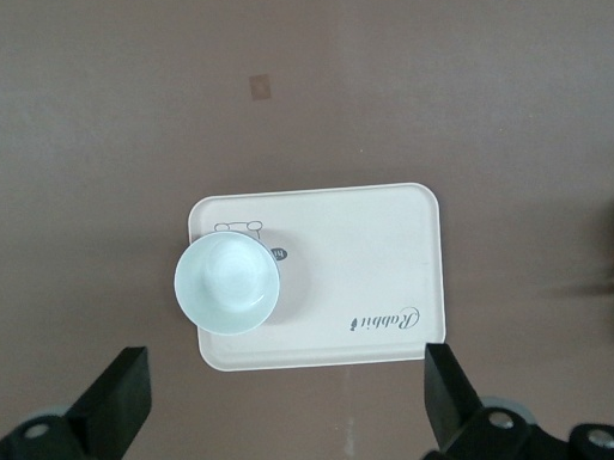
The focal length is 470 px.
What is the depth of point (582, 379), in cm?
57.7
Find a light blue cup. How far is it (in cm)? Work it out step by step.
Pixel: (228, 277)
Edge pixels: (175, 282), (279, 282)
Apparent span = 279 - 175 = 104 px
Real span ≈ 11.8 cm
Depth = focal length * real span / apparent span = 470 * 11.8 / 104 = 53.3 cm
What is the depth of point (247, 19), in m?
0.564
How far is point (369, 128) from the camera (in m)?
0.568
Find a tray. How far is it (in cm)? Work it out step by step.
Pixel: (356, 250)
Edge pixels: (311, 191), (323, 365)
Apparent span = sqrt((323 - 311)^2 + (365 - 191)^2) = 174 px
Real span ≈ 22.0 cm
Depth = focal length * real span / apparent span = 470 * 22.0 / 174 = 59.4 cm
